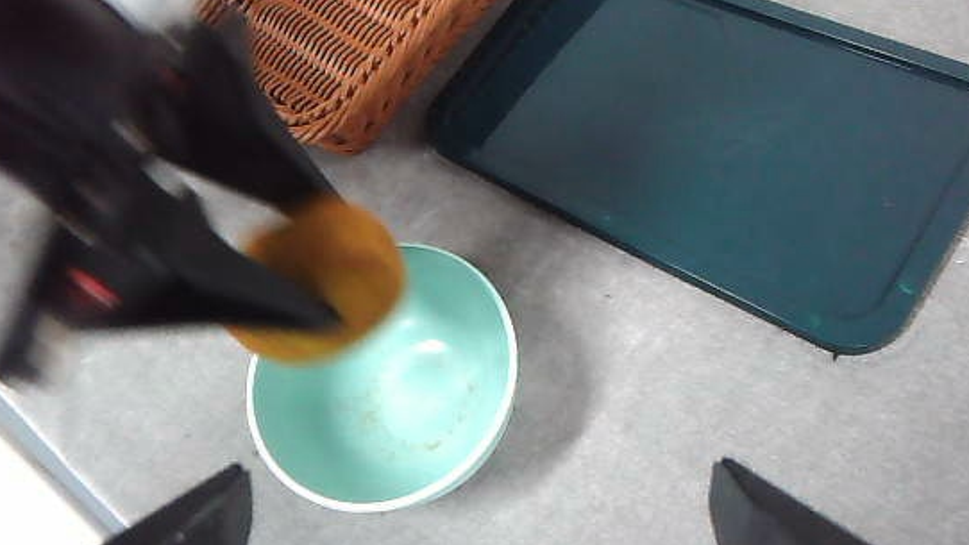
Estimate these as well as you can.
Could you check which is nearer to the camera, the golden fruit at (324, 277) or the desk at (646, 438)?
That's the golden fruit.
